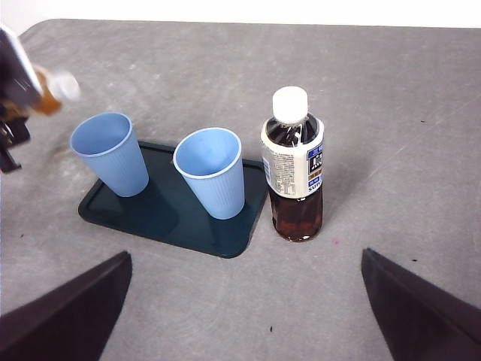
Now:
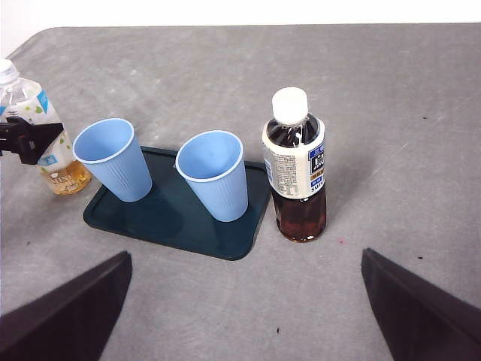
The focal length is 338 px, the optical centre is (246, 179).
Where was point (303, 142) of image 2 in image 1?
[302, 142]
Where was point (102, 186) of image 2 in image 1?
[98, 180]
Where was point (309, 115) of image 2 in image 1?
[309, 115]
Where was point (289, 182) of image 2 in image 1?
[287, 181]
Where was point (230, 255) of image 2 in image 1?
[225, 253]
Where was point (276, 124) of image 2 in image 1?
[275, 123]
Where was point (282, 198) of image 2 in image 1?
[279, 197]
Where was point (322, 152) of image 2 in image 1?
[320, 152]
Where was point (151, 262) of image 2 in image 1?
[146, 257]
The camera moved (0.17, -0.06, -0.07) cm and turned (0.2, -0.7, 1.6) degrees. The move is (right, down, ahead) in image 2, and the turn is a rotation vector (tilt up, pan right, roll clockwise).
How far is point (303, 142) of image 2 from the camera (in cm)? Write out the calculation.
Same point in image 1: (302, 142)
Lens distortion: small
Without the rotation = (302, 142) rotated by (-0.2, 0.7, -1.6) degrees = (305, 142)
Shift in x = 305 - 303 = 2 px, too small to triangulate
Estimated depth ~ 30.7 cm
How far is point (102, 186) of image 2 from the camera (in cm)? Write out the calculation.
Same point in image 1: (98, 180)
Lens distortion: small
Without the rotation = (98, 180) rotated by (-0.2, 0.7, -1.6) degrees = (103, 185)
Shift in x = 103 - 102 = 1 px, too small to triangulate
Estimated depth ~ 53.9 cm
